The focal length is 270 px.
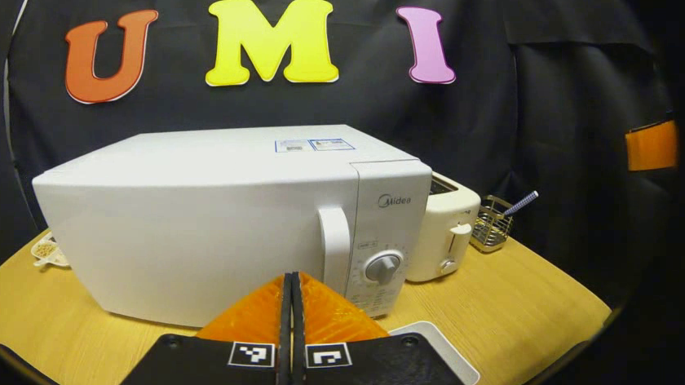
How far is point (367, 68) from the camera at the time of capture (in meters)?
0.61

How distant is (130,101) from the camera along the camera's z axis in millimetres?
437

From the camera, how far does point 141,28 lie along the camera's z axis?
0.37 metres

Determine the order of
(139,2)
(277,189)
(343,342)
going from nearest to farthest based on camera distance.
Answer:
(343,342) < (277,189) < (139,2)

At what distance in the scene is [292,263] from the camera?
0.22 meters

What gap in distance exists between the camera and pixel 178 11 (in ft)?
1.31

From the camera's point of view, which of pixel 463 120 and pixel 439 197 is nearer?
pixel 439 197

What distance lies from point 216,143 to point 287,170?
147 millimetres

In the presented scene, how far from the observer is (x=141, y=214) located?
16.0cm

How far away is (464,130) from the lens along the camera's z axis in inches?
28.91

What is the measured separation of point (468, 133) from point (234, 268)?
2.550 ft

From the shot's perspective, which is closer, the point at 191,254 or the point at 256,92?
the point at 191,254

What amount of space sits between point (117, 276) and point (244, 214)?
17.3 cm

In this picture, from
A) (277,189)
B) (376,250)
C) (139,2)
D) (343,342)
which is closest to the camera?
(343,342)

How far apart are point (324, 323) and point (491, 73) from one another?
0.92m

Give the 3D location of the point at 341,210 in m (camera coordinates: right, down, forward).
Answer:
(-0.001, 0.016, 0.204)

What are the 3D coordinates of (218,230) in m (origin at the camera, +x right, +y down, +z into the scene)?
(-0.094, 0.036, 0.184)

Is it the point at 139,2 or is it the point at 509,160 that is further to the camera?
the point at 509,160

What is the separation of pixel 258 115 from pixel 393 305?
21.16 inches

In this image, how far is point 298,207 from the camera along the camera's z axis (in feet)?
0.64

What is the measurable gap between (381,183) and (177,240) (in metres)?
0.17

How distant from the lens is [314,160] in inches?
8.70

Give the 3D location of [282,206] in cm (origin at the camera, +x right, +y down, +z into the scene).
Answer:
(-4.4, 1.3, 19.1)
